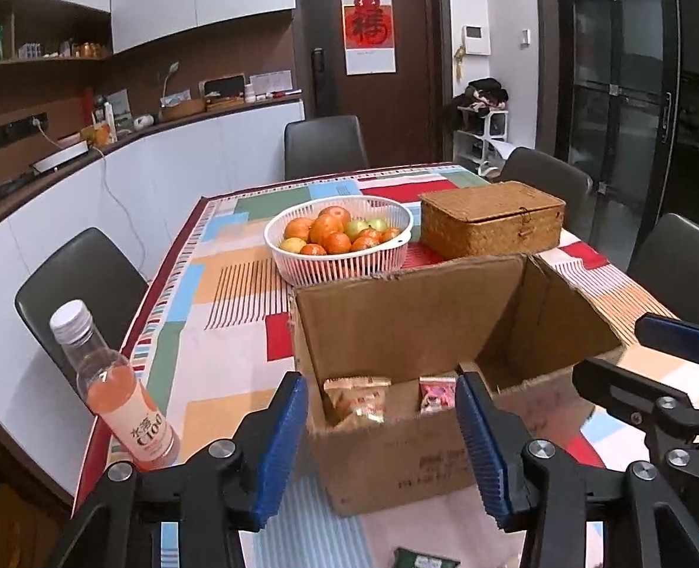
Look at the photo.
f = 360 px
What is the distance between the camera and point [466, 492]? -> approximately 277 millimeters
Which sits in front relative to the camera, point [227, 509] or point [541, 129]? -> point [227, 509]
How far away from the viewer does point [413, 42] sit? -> approximately 2034 millimeters
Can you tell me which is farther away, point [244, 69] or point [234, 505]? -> point [244, 69]
